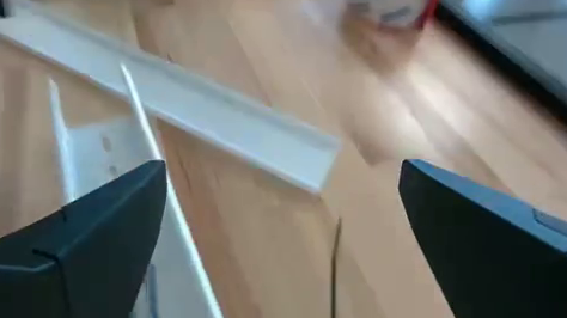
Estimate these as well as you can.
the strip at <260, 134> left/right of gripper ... Left.
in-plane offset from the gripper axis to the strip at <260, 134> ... Left 0.5 in, down 2.4 in.
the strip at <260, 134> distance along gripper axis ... 6.7 in.
